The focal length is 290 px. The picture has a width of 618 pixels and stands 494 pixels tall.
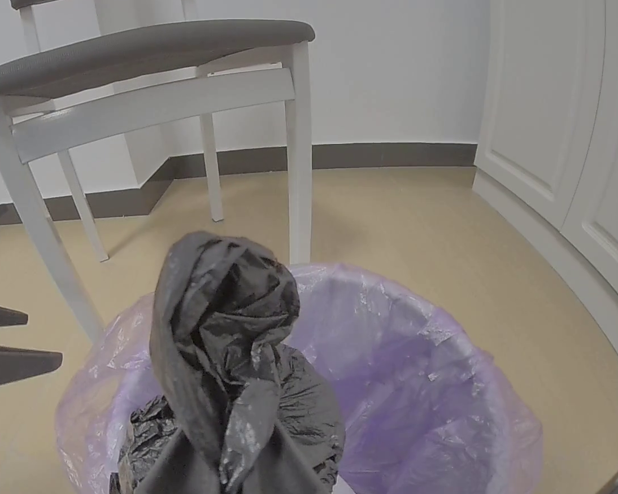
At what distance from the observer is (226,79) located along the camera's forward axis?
0.901ft

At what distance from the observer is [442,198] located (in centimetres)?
90.2

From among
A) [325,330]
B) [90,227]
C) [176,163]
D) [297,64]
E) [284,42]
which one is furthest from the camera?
[176,163]

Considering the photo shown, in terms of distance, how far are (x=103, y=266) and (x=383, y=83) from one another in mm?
1032

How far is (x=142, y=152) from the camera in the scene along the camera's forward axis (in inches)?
30.28

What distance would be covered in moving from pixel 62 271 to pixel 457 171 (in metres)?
1.238

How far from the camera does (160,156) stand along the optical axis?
0.893 meters

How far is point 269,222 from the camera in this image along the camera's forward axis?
2.516 ft

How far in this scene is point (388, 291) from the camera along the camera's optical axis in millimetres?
221

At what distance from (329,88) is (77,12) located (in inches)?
31.08

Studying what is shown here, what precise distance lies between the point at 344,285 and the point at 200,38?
24.9 centimetres

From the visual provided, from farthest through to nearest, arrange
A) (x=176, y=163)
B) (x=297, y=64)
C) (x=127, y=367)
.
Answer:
(x=176, y=163) > (x=297, y=64) > (x=127, y=367)

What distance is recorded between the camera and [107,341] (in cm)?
16.6

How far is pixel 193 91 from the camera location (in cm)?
25.7

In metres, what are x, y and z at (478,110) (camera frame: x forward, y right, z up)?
(1.021, 0.666, 0.497)

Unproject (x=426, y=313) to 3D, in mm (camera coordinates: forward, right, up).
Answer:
(206, 85, -46)

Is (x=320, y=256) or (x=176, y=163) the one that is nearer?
(x=320, y=256)

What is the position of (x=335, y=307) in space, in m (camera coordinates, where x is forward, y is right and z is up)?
(0.228, 0.021, -0.047)

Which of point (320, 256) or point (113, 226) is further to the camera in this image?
point (113, 226)

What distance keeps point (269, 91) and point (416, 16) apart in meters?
0.865

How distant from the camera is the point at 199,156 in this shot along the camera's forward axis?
988 millimetres

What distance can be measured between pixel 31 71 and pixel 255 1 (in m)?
0.857

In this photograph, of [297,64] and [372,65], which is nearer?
[297,64]
